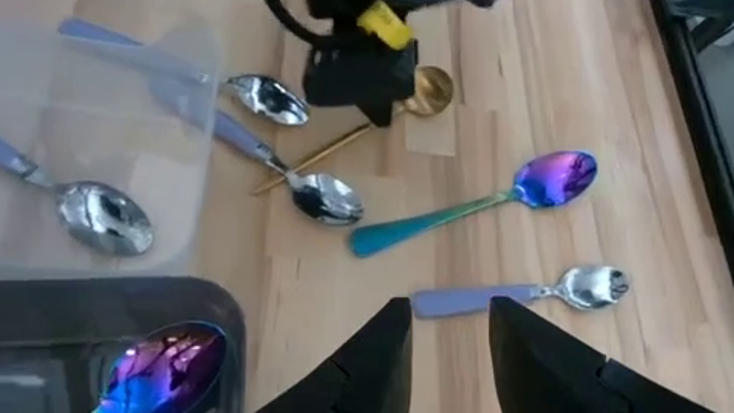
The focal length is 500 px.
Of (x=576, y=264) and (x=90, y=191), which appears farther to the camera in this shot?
(x=576, y=264)

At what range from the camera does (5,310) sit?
23.4cm

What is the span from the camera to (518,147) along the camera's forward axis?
1.311 ft

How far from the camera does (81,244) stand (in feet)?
0.941

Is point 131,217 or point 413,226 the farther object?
point 413,226

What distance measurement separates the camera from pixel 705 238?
409mm

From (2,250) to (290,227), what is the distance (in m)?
0.152

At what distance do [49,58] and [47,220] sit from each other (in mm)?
112

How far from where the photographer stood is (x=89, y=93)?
1.080 ft

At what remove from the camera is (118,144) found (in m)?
0.319

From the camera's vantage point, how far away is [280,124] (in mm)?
353

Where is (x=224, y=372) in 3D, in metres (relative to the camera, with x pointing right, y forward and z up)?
(-0.069, 0.245, -0.082)

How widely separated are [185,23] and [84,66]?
0.073 meters

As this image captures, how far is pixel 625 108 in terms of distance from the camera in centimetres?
45.2

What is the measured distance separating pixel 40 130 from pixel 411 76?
0.226m

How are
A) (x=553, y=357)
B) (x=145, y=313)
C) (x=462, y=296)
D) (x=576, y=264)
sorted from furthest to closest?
(x=576, y=264) → (x=462, y=296) → (x=145, y=313) → (x=553, y=357)

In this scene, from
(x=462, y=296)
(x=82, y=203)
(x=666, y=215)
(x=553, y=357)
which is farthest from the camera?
(x=666, y=215)

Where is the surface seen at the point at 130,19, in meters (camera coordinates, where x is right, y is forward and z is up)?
(-0.162, 0.361, 0.128)

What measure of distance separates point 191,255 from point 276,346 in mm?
74

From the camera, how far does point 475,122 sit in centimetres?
39.9

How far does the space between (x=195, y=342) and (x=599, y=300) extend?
0.869ft

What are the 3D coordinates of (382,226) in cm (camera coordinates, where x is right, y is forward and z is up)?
(1.2, 33.7, -1.4)

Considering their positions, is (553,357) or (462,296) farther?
(462,296)
